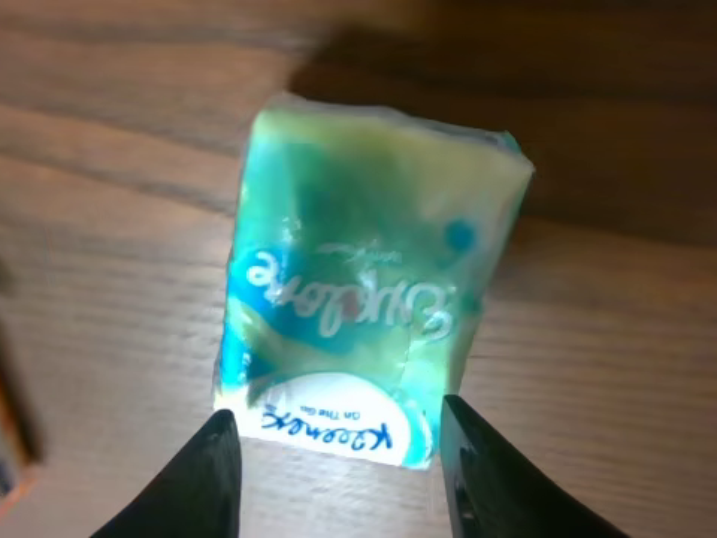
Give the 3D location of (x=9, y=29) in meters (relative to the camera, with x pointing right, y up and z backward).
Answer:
(-0.083, 0.057, -0.109)

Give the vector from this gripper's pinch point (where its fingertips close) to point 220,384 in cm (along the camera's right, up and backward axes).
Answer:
(-2.1, 1.1, -0.1)

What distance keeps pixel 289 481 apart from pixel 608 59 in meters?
0.143

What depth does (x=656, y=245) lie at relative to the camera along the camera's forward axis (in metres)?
0.115

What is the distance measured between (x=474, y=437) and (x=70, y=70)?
0.119 m

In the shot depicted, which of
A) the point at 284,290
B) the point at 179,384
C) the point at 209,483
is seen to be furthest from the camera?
the point at 179,384

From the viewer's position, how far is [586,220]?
114 mm

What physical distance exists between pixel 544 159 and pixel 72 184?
0.117 metres

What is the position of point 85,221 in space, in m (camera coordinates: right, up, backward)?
(-0.074, 0.013, -0.126)

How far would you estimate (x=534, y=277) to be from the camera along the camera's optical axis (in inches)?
4.74

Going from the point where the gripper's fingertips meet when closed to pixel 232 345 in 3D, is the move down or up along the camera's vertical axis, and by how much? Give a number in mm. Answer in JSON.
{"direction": "up", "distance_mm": 19}

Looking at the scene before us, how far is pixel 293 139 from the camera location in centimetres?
8.3

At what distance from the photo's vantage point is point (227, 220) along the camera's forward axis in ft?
0.401

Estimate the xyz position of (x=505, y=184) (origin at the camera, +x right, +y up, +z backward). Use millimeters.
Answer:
(26, 15, -87)

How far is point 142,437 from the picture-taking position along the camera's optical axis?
0.154 metres

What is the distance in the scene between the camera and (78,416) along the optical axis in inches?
6.02

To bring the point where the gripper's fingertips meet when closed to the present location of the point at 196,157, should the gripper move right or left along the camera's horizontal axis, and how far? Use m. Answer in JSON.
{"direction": "left", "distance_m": 0.033}

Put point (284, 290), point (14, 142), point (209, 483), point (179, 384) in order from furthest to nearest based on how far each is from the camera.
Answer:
1. point (179, 384)
2. point (14, 142)
3. point (284, 290)
4. point (209, 483)

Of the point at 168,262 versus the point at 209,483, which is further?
the point at 168,262

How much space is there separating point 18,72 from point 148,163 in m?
0.038

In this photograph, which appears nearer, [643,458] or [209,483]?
[209,483]

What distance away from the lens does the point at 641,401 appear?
0.131 m

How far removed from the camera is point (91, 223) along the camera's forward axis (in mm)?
126

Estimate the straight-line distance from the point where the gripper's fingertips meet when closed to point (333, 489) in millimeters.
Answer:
69

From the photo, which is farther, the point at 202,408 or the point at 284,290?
the point at 202,408

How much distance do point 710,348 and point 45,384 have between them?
0.621ft

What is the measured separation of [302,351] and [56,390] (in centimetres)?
10.7
